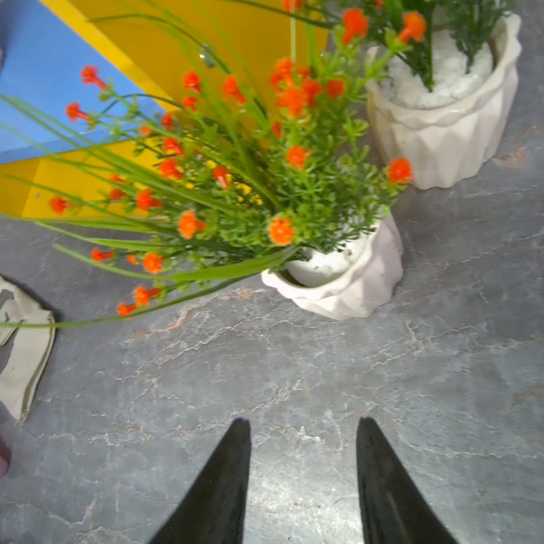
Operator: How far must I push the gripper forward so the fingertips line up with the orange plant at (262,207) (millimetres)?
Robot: 63
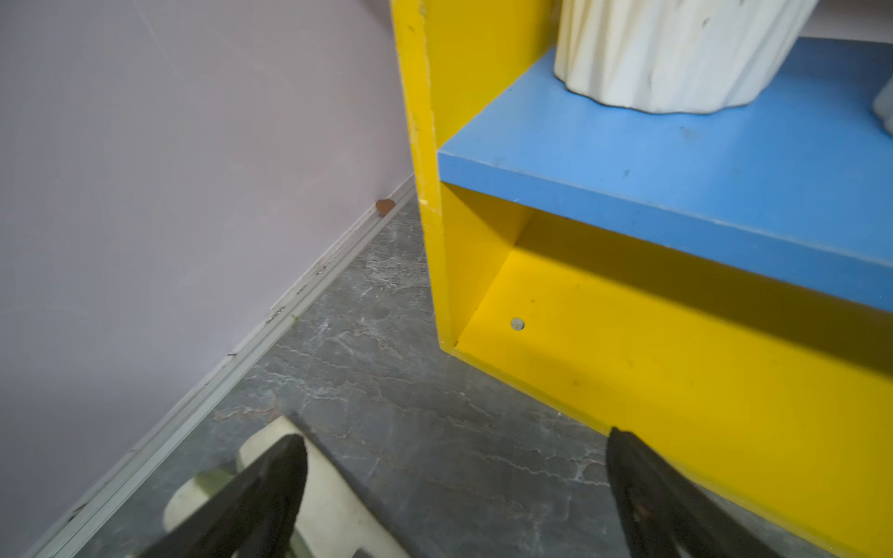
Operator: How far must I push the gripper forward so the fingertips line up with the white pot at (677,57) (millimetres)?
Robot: 74
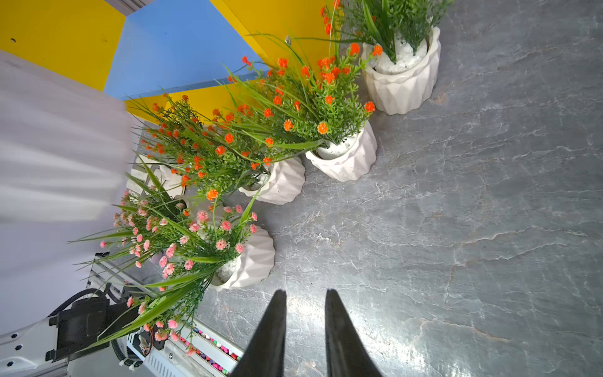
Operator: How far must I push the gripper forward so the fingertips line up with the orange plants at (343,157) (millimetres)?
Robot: 173
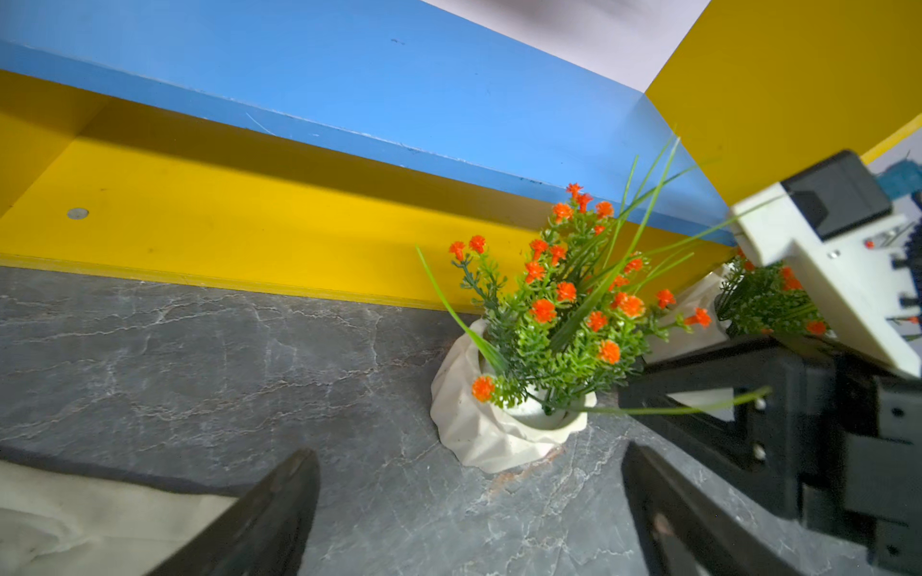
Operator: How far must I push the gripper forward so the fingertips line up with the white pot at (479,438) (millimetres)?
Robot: 68
